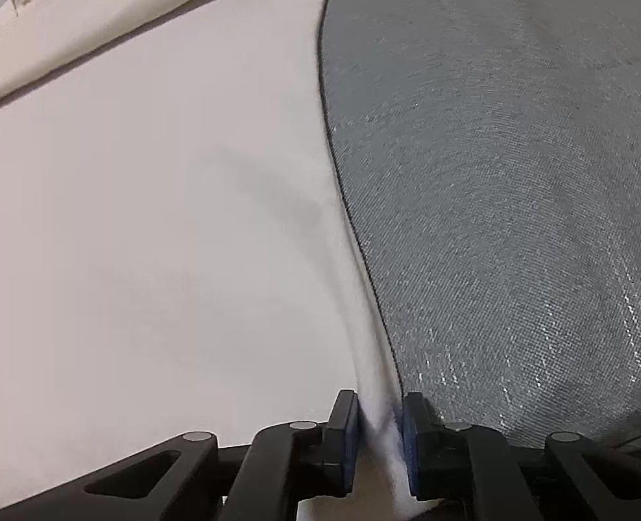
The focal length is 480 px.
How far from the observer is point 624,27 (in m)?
0.219

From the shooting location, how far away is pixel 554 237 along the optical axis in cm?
17.9

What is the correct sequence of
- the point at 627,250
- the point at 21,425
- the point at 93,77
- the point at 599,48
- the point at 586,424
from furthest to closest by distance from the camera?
the point at 93,77 > the point at 599,48 > the point at 21,425 > the point at 627,250 > the point at 586,424

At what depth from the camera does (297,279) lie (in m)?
0.199

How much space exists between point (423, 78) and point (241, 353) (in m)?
0.161

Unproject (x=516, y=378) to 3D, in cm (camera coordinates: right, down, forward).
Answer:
(7.0, 4.2, 16.2)

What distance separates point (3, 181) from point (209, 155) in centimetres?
18.5

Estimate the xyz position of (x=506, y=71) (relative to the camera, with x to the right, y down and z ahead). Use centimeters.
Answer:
(9.2, -9.8, 22.3)

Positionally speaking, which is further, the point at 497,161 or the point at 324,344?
the point at 497,161

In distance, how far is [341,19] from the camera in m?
0.270

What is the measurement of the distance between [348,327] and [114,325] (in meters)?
0.120

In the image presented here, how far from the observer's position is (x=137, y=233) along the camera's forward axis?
0.779ft

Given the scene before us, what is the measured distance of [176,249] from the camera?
22.5 cm

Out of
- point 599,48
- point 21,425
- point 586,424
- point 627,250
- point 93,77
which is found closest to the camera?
point 586,424

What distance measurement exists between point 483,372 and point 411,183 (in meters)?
0.088

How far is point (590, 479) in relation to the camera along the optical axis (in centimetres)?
6.5

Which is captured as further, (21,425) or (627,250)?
(21,425)

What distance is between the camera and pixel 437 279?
0.186 metres

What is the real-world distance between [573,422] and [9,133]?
416 millimetres

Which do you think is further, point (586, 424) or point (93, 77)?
point (93, 77)

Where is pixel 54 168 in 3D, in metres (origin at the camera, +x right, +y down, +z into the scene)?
(-0.177, -0.062, 0.283)

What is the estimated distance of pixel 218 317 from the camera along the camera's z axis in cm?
20.2

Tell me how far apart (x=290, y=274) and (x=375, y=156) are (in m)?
0.067
